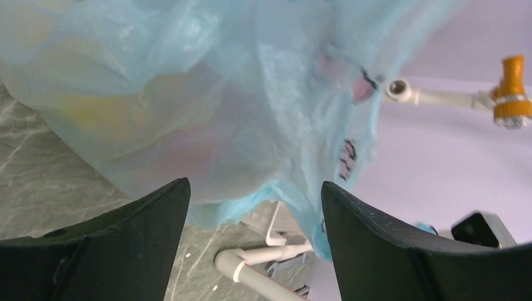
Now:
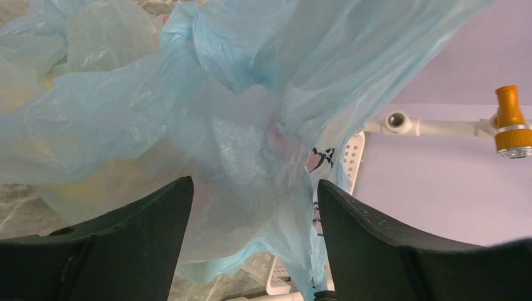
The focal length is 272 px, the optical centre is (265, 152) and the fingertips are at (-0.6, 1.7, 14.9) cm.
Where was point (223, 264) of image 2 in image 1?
[234, 208]
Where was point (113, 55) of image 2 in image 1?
out of view
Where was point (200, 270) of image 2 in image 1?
[210, 213]
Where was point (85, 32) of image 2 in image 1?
out of view
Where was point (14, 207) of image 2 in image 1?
[23, 139]
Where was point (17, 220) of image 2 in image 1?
[26, 152]
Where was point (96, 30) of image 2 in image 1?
out of view
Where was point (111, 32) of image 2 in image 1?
out of view
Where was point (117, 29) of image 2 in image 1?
out of view
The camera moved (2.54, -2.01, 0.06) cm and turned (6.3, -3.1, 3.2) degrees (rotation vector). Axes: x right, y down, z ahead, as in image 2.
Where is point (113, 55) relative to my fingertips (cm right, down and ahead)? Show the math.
Match in image 1: out of view, so can't triangulate
Estimated depth ~ 17.4 cm
Right of the camera ~ -9.9 cm
Down from the camera ~ -6.3 cm
From the fingertips = (right, down, depth) - fingertips = (-9.9, -6.3, 17.4) - (-0.6, 1.7, 14.9) = (-9.3, -8.0, 2.5) cm
Between the fingers? no
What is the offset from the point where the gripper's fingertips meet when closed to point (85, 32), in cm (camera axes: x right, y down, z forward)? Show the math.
Match in image 1: out of view, so can't triangulate
Estimated depth ~ 17.1 cm
Right of the camera ~ -11.5 cm
Down from the camera ~ -7.7 cm
From the fingertips = (right, down, depth) - fingertips = (-11.5, -7.7, 17.1) - (-0.6, 1.7, 14.9) = (-10.9, -9.4, 2.2) cm
Between the fingers? no
